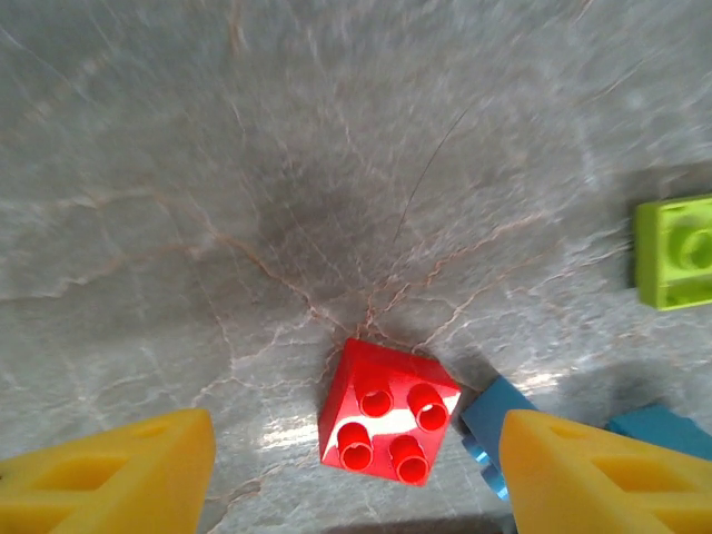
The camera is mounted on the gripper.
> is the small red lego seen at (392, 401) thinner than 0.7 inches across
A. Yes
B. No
B. No
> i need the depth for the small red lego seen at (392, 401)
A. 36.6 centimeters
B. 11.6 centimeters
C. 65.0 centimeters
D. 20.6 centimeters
B. 11.6 centimeters
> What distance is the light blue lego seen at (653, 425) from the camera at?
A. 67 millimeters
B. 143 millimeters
B. 143 millimeters
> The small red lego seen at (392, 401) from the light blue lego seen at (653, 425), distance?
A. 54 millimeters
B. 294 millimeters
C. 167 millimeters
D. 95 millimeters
D. 95 millimeters
